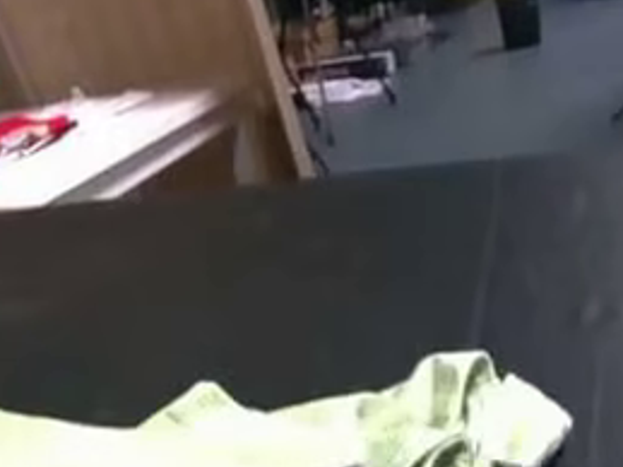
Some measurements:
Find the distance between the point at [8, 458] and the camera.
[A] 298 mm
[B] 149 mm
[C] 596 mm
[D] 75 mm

[A]

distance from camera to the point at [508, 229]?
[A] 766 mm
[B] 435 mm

[B]

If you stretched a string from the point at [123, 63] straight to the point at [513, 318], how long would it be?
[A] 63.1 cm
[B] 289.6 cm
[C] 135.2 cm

[C]

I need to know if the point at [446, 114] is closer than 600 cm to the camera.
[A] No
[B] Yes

[B]

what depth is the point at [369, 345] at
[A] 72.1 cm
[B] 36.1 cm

[B]

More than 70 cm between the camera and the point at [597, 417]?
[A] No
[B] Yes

[A]

